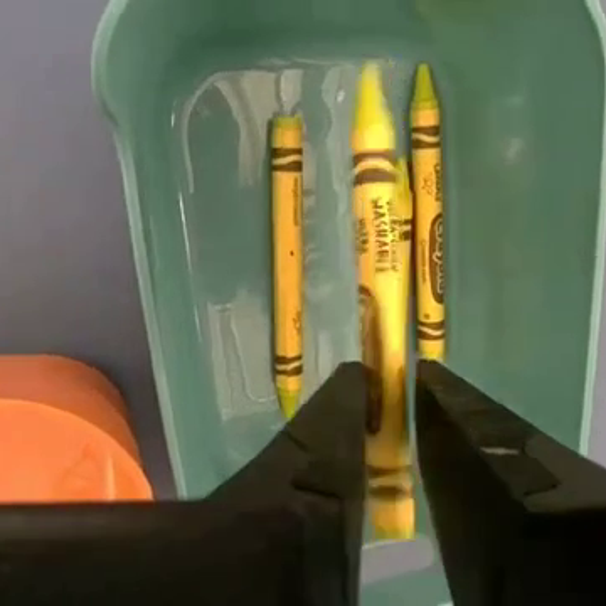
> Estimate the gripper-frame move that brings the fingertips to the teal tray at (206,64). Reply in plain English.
Move 44 millimeters left, 64 millimeters up and 60 millimeters forward.
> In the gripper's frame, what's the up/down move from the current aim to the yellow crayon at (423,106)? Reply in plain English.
It's 54 millimeters up.
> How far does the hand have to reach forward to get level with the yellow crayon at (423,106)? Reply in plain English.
Around 70 millimeters forward.
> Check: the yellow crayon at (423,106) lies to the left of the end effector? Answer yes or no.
No.
